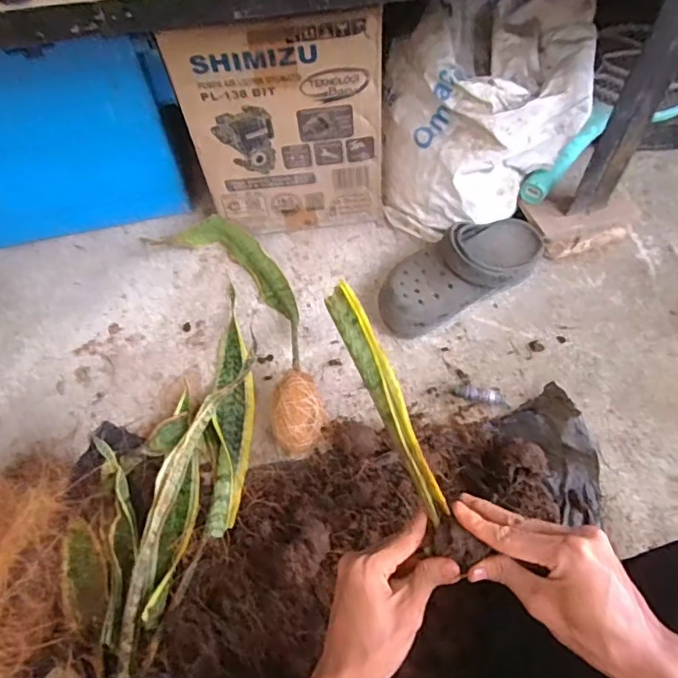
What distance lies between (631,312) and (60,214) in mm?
829

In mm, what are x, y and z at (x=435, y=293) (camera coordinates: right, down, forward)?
(119, -57, 684)

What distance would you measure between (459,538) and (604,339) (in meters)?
0.438

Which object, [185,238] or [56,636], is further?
[185,238]

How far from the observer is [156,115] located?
2.275 ft

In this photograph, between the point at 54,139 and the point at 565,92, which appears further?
the point at 54,139

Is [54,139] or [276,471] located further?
[54,139]

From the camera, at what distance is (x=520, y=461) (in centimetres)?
60.7

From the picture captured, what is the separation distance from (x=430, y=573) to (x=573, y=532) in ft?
0.337

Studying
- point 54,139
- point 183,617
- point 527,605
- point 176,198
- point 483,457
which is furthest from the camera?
point 176,198

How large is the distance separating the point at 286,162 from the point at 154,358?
1.023 feet

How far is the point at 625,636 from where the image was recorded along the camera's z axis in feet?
1.122

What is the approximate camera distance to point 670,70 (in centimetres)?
57.5

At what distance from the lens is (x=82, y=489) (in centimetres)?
66.4

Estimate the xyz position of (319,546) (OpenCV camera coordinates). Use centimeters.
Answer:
(-2.0, 21.4, 56.8)

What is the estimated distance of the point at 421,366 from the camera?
27.77 inches

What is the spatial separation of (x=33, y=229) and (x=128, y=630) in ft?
1.966

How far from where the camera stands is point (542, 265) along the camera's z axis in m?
0.769

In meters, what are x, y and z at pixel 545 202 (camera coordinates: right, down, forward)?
(0.284, -0.188, 0.759)

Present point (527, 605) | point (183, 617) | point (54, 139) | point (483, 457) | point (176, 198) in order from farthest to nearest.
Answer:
point (176, 198) > point (54, 139) > point (483, 457) > point (183, 617) > point (527, 605)

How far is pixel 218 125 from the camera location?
0.660 m

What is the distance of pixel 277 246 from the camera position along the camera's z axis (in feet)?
2.675

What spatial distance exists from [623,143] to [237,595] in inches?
26.33
